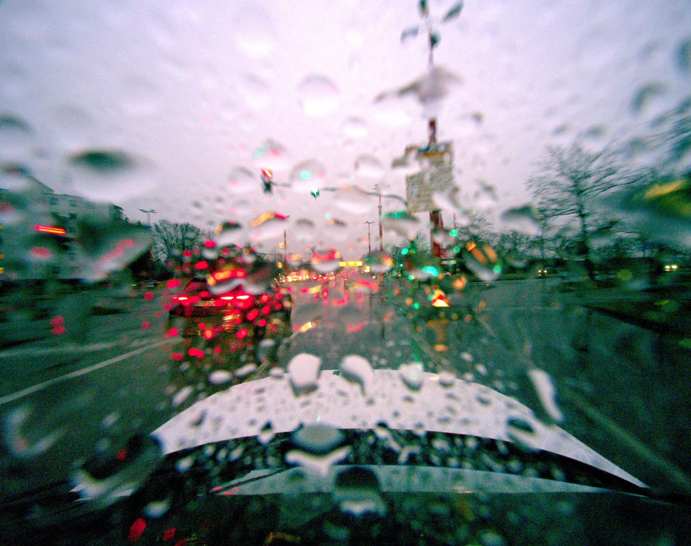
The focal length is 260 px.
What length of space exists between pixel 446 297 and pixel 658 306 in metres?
7.28

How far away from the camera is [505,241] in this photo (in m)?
64.3

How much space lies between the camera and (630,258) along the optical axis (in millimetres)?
14763

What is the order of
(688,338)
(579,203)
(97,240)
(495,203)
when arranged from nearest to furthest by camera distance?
(688,338) < (495,203) < (579,203) < (97,240)

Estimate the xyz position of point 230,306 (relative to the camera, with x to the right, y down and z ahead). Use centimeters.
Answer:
(-232, 68, 502)

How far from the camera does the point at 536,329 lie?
21.6 ft

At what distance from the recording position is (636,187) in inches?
799

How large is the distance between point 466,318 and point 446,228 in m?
4.06

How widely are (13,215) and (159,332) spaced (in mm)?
72885

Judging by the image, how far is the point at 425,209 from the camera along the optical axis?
11149 millimetres

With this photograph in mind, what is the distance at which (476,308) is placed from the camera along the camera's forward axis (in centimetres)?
1068

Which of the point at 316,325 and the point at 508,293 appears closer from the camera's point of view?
the point at 316,325

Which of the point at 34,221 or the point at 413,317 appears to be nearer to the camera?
the point at 413,317

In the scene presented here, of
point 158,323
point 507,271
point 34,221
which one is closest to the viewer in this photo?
point 158,323

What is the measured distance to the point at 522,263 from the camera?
252ft

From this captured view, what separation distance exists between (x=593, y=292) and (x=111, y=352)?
21.3m

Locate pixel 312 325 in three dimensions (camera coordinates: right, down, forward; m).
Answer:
(-1.12, 1.60, 7.70)

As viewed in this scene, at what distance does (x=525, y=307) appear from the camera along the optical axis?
10548 mm

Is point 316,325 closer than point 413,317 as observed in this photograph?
Yes

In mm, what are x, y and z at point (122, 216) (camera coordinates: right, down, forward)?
(-55173, -13059, 62590)

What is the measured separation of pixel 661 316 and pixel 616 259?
10.8m

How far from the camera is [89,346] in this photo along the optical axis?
591cm

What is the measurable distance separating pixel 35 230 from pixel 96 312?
62291 millimetres
